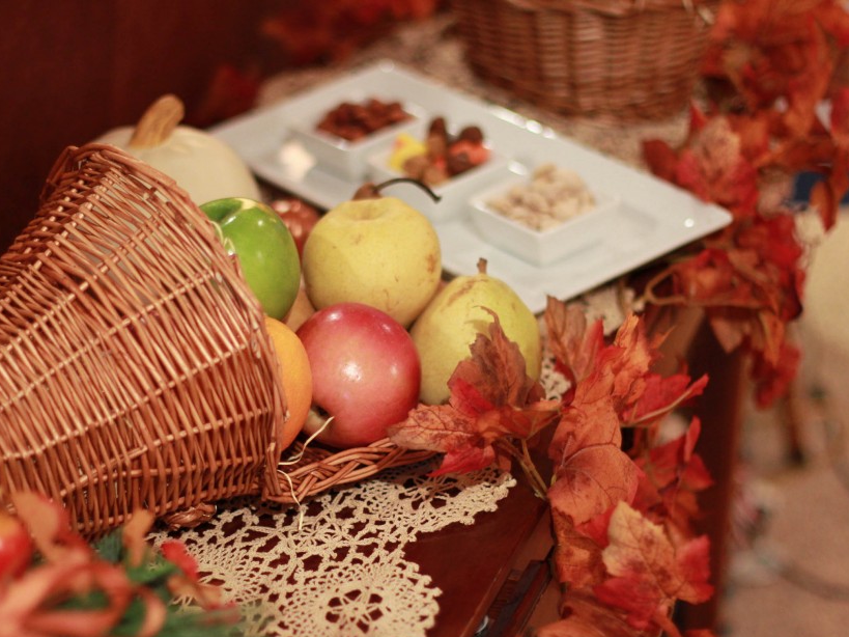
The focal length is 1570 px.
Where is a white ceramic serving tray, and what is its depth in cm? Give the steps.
Location: (518, 142)
Edge pixels: (217, 126), (727, 223)
Apparent span = sqrt((727 - 217)^2 + (223 - 126)^2) = 519 px
True span: about 38.0 cm
Distance = focal length * true span / apparent span = 1570 * 38.0 / 519 = 115.0 cm
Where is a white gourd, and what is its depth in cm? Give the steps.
Location: (185, 153)
Edge pixels: (116, 128), (258, 195)
Apparent span = sqrt((258 - 116)^2 + (195 - 128)^2) = 157 px
True span: about 10.3 cm
Distance = focal length * true span / apparent span = 1570 * 10.3 / 157 = 103.0 cm
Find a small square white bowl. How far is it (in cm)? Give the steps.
Location: (545, 237)
Edge pixels: (473, 223), (604, 229)
Apparent span = sqrt((604 - 473)^2 + (229 - 223)^2) = 131 px
True span: about 9.1 cm
Distance = focal length * true span / apparent span = 1570 * 9.1 / 131 = 109.1 cm
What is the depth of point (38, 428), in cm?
78.3
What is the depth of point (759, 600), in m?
1.511
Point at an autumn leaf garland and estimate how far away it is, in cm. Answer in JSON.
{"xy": [594, 502], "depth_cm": 84.8}
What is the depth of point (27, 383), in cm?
78.5
